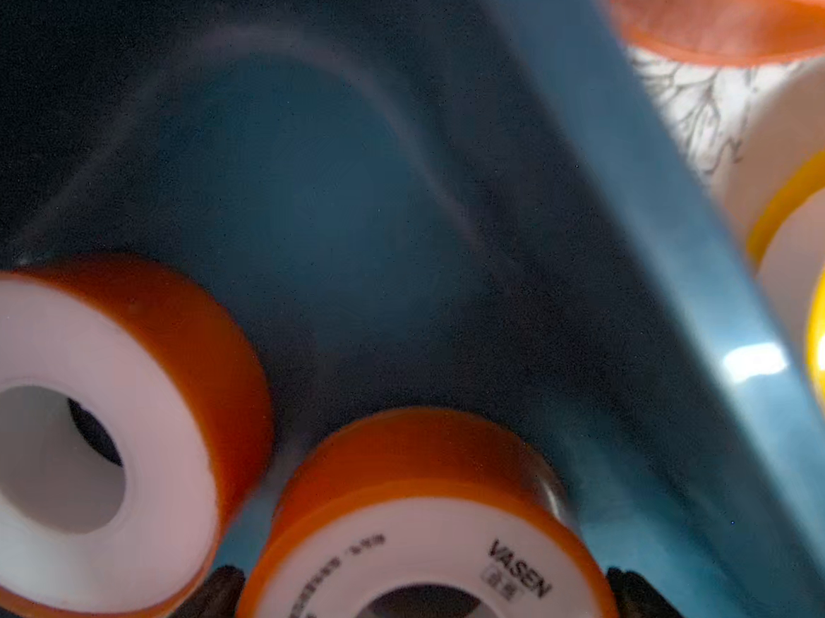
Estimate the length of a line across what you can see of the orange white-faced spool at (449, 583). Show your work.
Actual size ≈ 5.9 cm
Endpoints: (246, 583), (607, 583)
Size in the image = 607 - 246 = 361 px
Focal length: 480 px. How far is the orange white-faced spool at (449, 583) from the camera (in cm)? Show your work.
Distance from the camera = focal length * actual size / size in the image = 480 * 5.9 / 361 = 7.8 cm
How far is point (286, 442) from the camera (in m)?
0.11
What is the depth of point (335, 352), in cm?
10.6
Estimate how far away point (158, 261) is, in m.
0.10
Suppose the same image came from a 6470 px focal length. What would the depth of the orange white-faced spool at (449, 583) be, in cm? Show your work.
Distance from the camera = focal length * actual size / size in the image = 6470 * 5.9 / 361 = 105.7 cm
